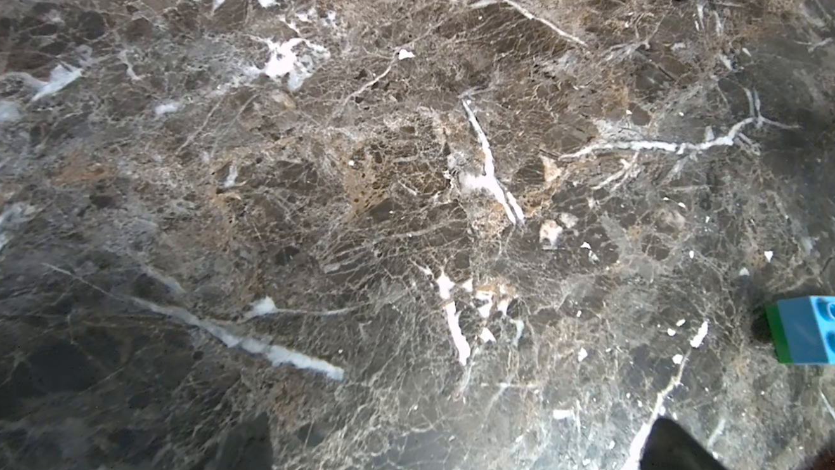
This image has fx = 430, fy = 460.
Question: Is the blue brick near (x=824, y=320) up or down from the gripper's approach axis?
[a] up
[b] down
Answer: b

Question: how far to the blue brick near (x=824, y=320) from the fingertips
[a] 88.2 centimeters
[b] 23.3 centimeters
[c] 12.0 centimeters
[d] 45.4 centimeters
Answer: b

